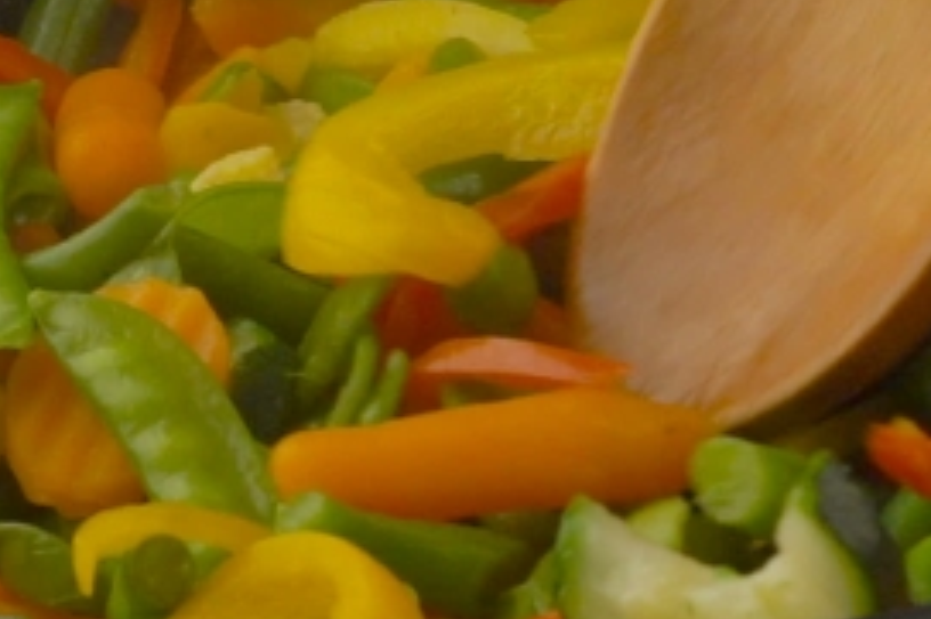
The range from the camera to the sliced carrot at (501,456) is 49.1 centimeters.
The range from the camera to the zucchini slice at (696,593) is 45.9 centimeters.
The range from the camera to the surface at (169,319) is 52.0 centimeters.
The range from the camera to the green bean at (422,552) is 48.4 centimeters.
